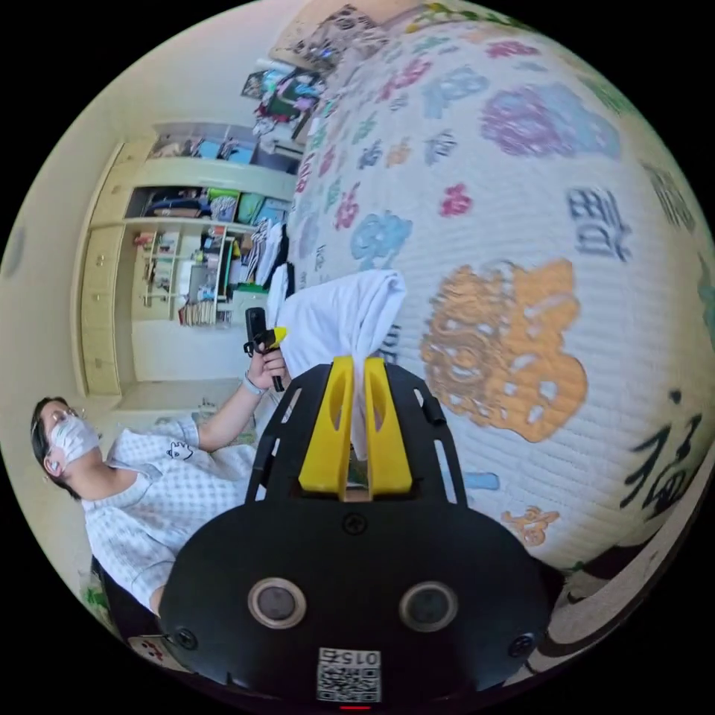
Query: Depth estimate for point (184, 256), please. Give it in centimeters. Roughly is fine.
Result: 195
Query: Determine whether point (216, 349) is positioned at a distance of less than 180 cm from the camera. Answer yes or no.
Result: No
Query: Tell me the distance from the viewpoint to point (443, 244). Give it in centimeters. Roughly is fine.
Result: 21
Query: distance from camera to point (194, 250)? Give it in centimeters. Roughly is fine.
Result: 201
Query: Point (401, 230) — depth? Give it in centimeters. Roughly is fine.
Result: 26
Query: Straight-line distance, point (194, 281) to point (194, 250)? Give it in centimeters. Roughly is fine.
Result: 44
